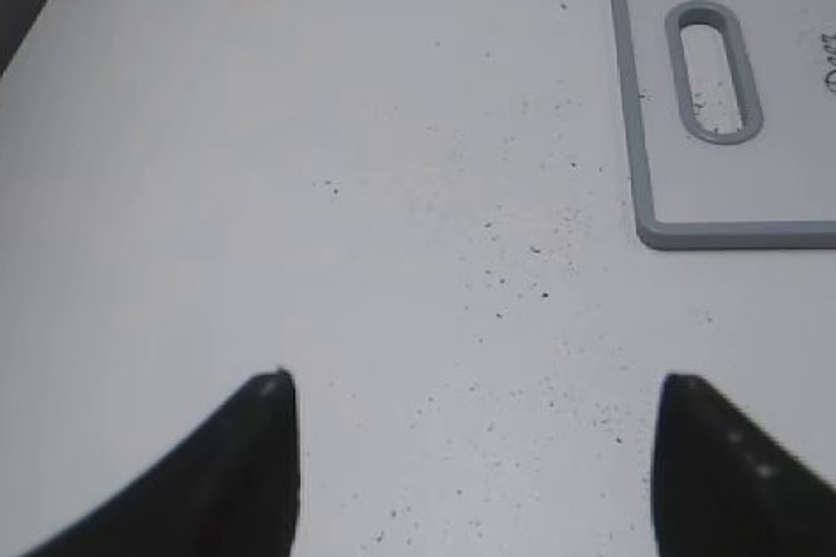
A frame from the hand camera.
For this frame, decide whether the end effector is aligned with the board located at (647, 92) to within 4 centimeters. -> no
please estimate depth for the board located at (647, 92)
Use centimeters. -> 46.1
